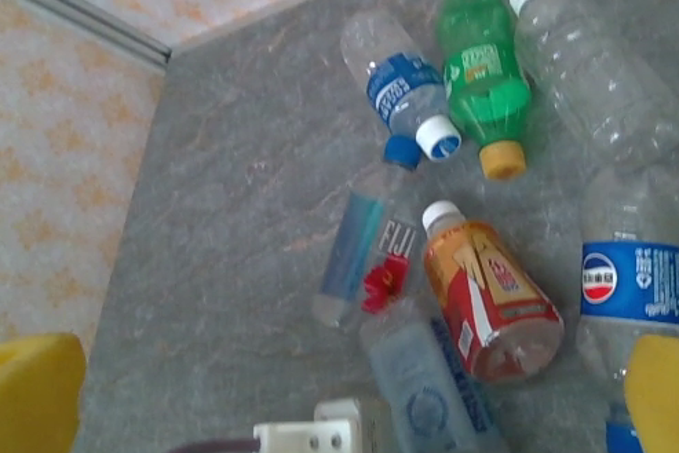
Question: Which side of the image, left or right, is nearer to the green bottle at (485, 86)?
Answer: Right.

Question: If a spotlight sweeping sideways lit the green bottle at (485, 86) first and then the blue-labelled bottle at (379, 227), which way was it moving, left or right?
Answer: Left.

